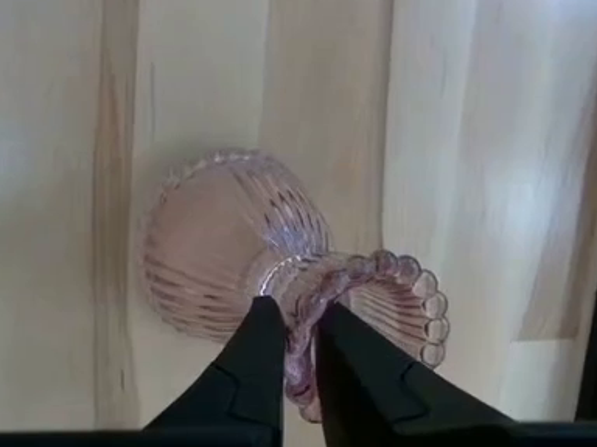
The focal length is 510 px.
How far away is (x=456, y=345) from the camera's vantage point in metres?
0.231

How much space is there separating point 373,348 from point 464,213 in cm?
15.5

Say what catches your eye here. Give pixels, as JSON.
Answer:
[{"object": "pinkish glass candle stick holder", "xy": [230, 244]}]

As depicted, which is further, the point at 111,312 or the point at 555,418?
the point at 555,418

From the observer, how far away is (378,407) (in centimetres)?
6.5

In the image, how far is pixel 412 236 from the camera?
0.213 metres

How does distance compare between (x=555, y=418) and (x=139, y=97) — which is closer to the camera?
(x=139, y=97)

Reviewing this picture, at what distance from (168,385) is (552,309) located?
0.605 ft

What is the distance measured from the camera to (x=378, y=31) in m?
0.195

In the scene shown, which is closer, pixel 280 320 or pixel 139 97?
pixel 280 320

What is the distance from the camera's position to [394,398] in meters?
0.066

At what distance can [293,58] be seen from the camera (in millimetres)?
183

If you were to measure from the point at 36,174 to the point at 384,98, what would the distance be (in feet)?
0.421

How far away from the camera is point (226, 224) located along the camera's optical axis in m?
0.153

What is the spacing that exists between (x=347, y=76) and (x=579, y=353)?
7.31 inches

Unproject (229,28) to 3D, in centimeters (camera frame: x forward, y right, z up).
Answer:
(17.2, -2.4, 6.6)

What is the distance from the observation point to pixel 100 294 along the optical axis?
16.6cm

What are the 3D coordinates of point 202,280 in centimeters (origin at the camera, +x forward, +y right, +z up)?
(15.1, -2.9, -1.7)
